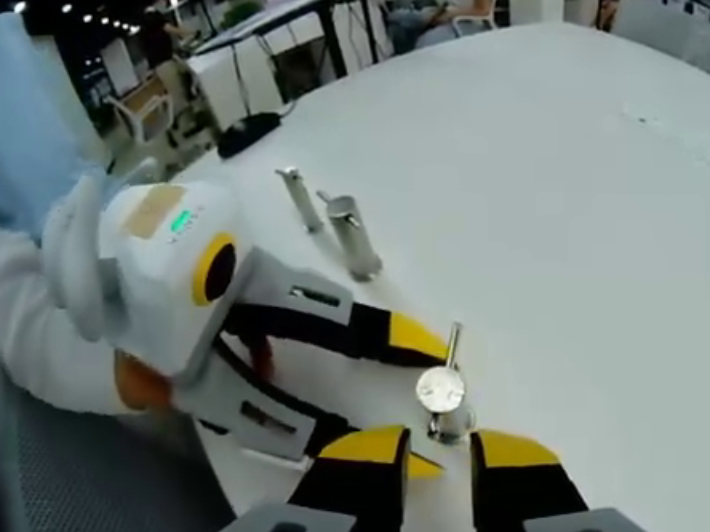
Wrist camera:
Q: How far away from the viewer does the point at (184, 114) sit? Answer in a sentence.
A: The z-distance from the camera to the point at (184, 114) is 275.5 cm.
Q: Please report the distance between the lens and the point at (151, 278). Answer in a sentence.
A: The distance between the lens and the point at (151, 278) is 9.0 cm.
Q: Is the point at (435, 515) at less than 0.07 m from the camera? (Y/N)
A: N
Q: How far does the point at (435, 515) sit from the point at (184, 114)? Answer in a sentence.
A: Taking depth into account, the point at (184, 114) and the point at (435, 515) are 352.8 cm apart.
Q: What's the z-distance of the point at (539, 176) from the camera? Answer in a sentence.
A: The point at (539, 176) sits 27.0 cm from the camera.
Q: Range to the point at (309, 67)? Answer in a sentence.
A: Seen from the camera, the point at (309, 67) lies at a depth of 218.3 cm.
